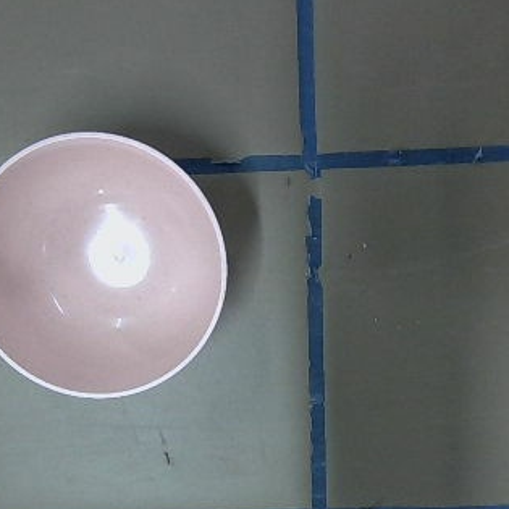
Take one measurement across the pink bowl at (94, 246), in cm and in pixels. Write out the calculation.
Real span ~ 14.7 cm
Edge pixels: (93, 133), (93, 396)
Apparent span = 396 - 133 = 263 px
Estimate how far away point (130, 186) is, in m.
0.461
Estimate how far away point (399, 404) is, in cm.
49.8
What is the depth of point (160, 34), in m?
0.461
